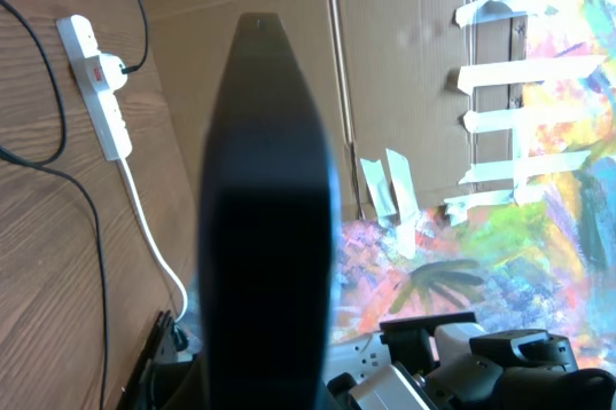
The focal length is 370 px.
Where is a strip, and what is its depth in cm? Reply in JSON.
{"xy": [563, 68], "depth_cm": 87.9}
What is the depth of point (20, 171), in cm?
38.6
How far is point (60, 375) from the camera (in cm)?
39.2
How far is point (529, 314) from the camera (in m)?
1.14
